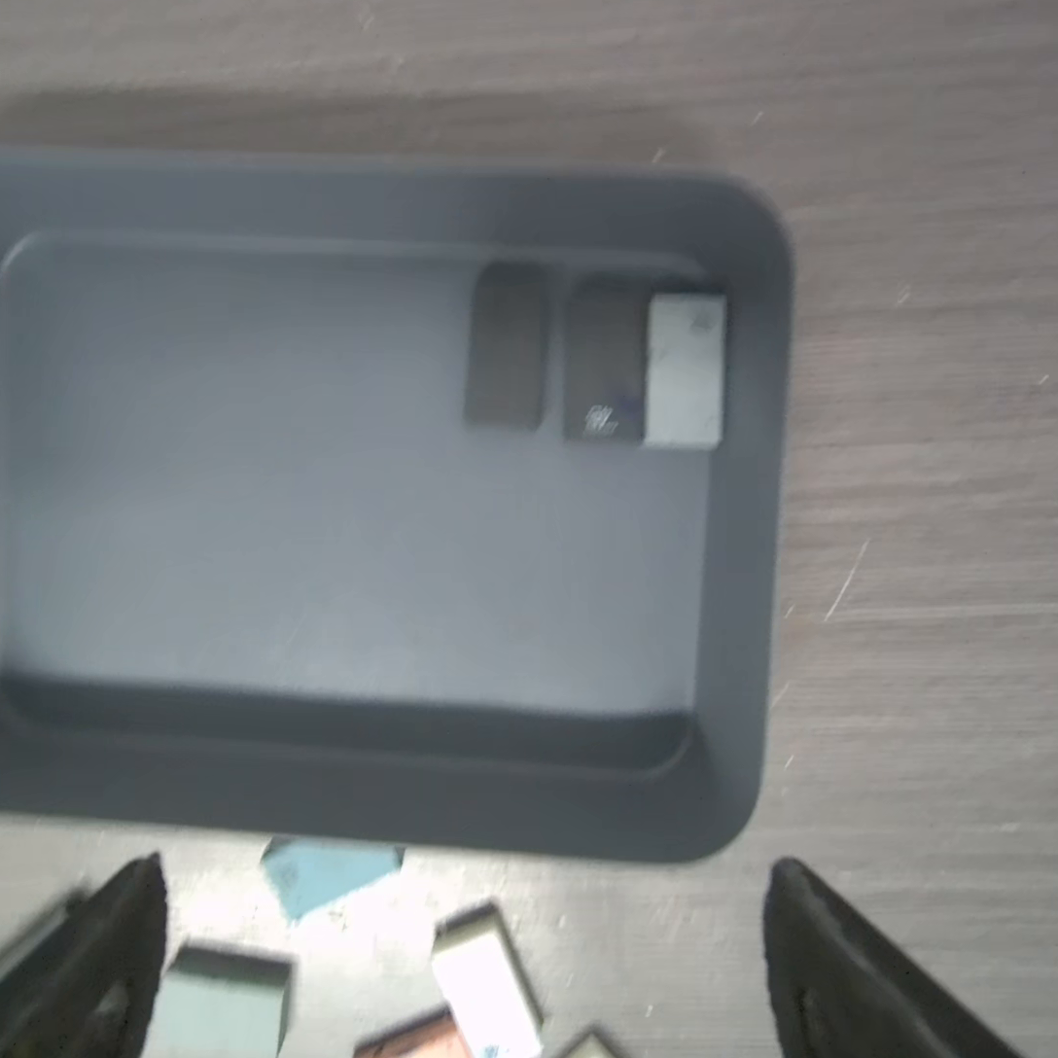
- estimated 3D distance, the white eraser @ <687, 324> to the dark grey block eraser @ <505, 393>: 0.06 m
